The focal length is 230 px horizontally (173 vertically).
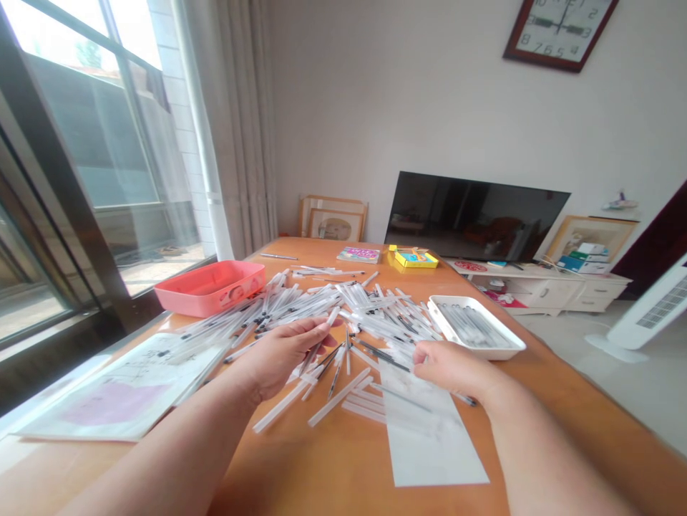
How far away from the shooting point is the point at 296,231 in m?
1.937

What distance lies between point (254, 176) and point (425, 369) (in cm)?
122.6

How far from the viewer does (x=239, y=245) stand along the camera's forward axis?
1.223 meters

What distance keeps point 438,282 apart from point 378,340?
430 millimetres

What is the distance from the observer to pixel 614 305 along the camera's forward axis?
6.745ft

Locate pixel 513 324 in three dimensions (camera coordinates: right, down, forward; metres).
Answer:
(0.429, 0.223, 0.518)

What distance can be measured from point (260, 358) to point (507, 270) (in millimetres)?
2083

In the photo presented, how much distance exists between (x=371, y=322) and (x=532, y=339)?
1.224 ft

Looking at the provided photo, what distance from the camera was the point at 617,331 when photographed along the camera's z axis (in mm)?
1503

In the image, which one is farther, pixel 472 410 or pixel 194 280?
pixel 194 280

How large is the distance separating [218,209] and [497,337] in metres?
1.241

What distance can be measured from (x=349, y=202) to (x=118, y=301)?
56.45 inches

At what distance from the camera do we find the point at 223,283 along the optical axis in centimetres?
67.7

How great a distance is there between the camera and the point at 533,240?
98.46 inches

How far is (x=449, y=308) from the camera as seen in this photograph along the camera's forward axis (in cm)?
50.6

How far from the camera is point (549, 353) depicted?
40.6 centimetres

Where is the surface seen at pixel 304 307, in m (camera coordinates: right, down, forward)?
(-0.086, 0.149, 0.526)

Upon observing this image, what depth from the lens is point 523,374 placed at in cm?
35.7

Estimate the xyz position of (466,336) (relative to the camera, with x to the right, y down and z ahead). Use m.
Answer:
(0.229, 0.193, 0.393)
